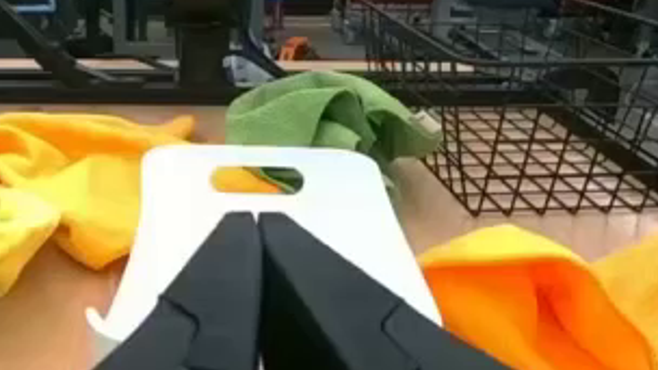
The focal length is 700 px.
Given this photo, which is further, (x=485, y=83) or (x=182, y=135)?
(x=485, y=83)

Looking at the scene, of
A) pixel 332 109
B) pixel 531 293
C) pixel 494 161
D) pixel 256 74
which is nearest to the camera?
pixel 531 293

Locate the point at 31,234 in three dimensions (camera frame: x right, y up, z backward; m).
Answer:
(-0.165, -0.029, -0.373)

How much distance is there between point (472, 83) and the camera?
0.82 meters

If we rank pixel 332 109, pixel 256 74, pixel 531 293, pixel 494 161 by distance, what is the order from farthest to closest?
1. pixel 256 74
2. pixel 494 161
3. pixel 332 109
4. pixel 531 293

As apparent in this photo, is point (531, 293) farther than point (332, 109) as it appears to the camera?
No

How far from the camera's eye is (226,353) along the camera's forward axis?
6.5 centimetres

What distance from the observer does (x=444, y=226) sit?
53.2 cm

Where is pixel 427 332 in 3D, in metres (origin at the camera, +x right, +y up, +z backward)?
(0.009, -0.014, -0.073)

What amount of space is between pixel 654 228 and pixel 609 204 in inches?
1.42

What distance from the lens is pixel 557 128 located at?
0.73m

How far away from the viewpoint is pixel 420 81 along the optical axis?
2.610 ft

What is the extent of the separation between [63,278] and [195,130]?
26.9 cm

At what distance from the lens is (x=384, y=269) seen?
0.32m

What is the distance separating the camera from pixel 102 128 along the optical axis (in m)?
0.54

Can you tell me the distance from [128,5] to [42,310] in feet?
7.96

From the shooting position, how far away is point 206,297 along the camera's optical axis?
0.08 m

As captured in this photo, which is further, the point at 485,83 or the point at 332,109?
the point at 485,83

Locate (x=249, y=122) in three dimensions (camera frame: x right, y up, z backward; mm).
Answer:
(-64, 50, -563)

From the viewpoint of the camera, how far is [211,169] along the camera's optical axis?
42.2cm

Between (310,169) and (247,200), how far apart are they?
0.137 ft

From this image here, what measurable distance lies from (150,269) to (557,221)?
334mm

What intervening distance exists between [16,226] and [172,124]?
0.846 feet
